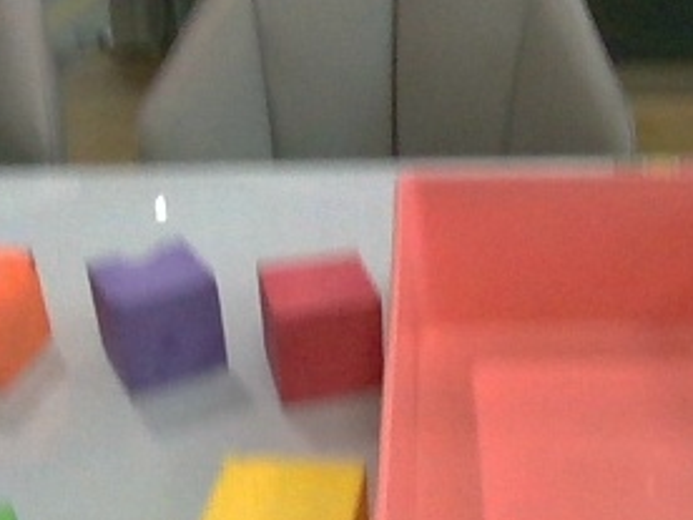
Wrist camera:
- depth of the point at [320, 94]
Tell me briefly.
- That's 107.0 cm.
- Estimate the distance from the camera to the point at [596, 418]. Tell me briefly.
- It's about 53.6 cm away.
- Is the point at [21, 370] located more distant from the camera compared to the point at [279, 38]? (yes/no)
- no
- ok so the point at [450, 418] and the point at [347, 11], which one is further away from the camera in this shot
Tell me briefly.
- The point at [347, 11] is deeper.
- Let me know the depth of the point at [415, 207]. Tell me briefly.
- Somewhere near 59.4 cm.
